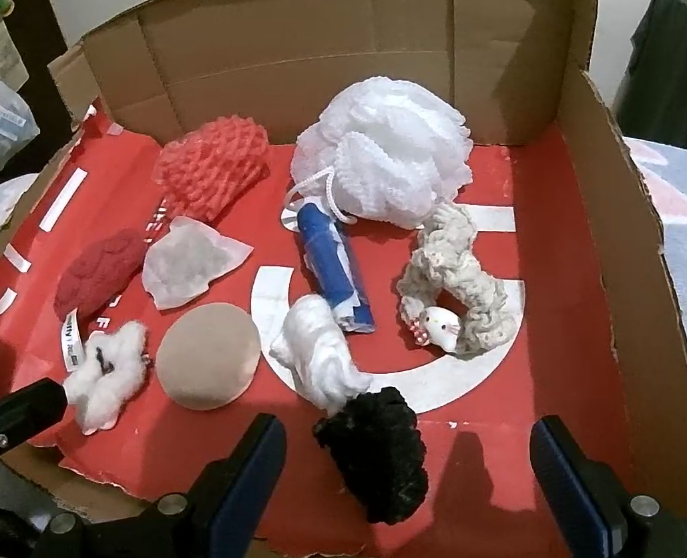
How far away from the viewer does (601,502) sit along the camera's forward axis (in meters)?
0.061

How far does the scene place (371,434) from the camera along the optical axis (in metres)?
0.130

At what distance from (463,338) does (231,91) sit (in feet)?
0.766

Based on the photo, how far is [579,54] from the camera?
17.5cm

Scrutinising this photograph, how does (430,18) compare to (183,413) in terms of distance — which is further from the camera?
(430,18)

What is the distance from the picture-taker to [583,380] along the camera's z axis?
140 millimetres

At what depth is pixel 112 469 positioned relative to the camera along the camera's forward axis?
0.515ft

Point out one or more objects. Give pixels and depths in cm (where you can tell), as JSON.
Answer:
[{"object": "blue tube", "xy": [336, 269], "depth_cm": 18.6}, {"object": "black scrunchie", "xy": [382, 462], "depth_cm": 12.6}, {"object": "beige round puff", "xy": [209, 356], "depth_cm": 18.2}, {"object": "white cloth wad", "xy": [319, 356], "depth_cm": 15.0}, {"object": "cream crochet scrunchie", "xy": [461, 282], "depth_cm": 15.3}, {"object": "white mesh loofah", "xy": [389, 149]}]

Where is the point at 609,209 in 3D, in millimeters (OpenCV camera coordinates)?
(109, -32, 144)

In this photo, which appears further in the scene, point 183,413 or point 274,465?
point 183,413

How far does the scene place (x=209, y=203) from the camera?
0.232 metres

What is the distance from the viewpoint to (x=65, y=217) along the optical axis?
0.841 ft

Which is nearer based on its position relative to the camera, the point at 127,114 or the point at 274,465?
the point at 274,465

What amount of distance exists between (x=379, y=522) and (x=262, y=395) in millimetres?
75

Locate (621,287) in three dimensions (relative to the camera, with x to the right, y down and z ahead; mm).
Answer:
(103, 1, 130)

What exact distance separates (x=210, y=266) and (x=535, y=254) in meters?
0.171

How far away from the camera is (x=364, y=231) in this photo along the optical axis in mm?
229

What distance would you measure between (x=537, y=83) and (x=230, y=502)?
10.26 inches
